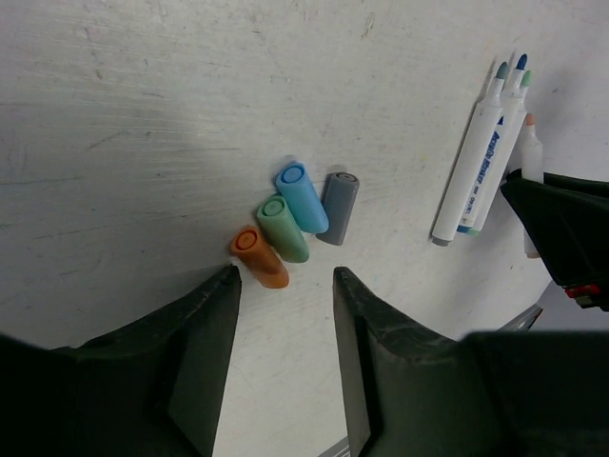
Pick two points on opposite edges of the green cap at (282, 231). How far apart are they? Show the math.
True span ≈ 1.3 cm
Endpoints: (267, 240), (297, 224)
Span in pixels = √((297 − 267)² + (240 − 224)²) = 34 px
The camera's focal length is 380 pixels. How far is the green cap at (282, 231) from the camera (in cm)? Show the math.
Depth = focal length × true span / span in pixels = 380 × 1.3 / 34 = 14.5 cm
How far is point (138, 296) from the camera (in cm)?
12.9
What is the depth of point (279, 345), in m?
0.20
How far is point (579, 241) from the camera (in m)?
0.24
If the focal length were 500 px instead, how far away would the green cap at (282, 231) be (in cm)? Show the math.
Depth = focal length × true span / span in pixels = 500 × 1.3 / 34 = 19.1 cm
